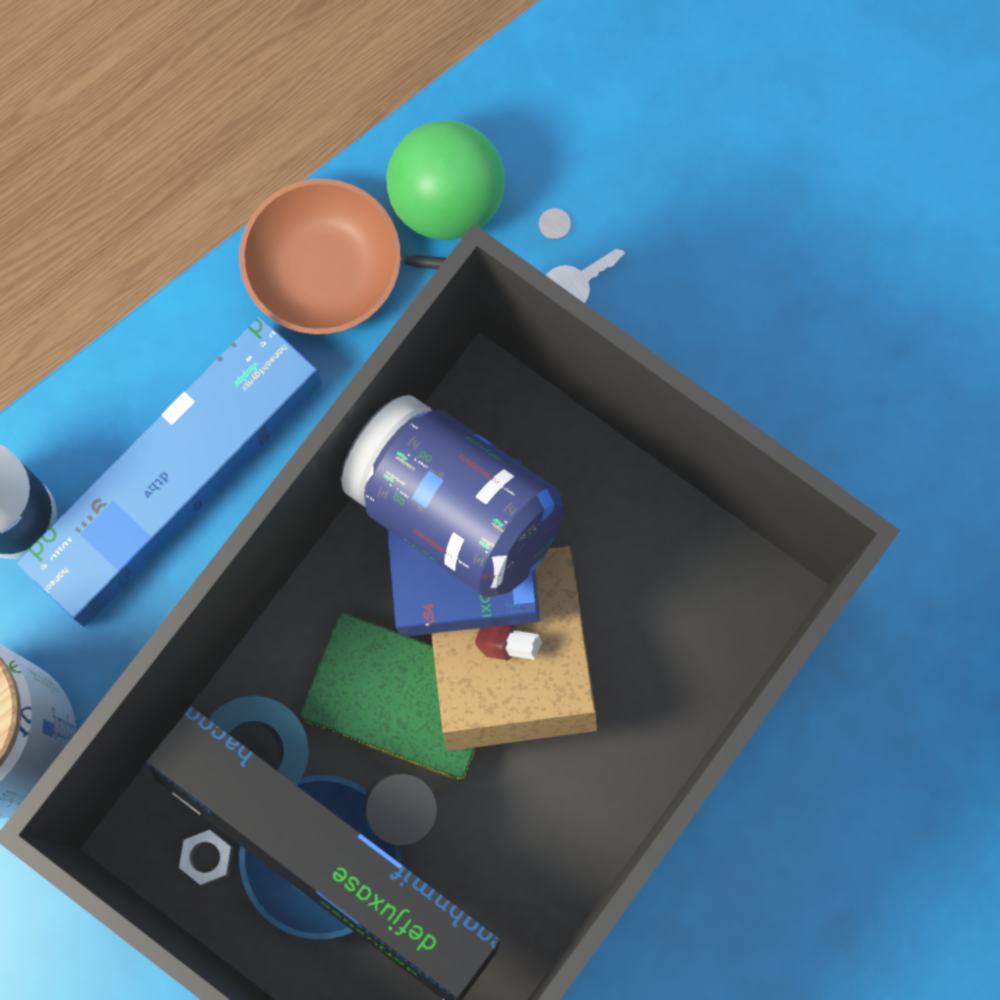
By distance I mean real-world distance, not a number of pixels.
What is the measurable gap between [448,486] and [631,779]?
0.227 metres

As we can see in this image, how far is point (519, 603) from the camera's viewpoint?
1198mm

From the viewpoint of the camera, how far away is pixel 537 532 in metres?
1.155

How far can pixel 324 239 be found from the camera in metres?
1.327

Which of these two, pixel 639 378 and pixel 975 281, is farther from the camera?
pixel 975 281

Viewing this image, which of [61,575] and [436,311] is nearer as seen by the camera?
[436,311]

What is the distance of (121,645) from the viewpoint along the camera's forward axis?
1.287 m

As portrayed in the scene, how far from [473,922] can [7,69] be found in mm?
1192

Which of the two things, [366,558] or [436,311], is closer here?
[436,311]

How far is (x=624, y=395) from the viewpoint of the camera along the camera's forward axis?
48.11 inches

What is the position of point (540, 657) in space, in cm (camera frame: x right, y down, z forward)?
(2.2, 8.4, 122.9)

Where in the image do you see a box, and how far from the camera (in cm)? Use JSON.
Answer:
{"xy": [170, 472], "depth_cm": 126.9}

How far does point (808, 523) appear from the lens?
120.0cm

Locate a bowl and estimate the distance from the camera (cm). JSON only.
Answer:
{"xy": [319, 256], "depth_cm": 132.5}

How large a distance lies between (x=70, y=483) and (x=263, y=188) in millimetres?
800

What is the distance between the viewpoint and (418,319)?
114.7 cm

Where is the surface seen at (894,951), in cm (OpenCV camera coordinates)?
(21.4, 24.5, 125.7)

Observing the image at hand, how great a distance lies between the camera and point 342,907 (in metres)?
1.138

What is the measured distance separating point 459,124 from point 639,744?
0.358 m
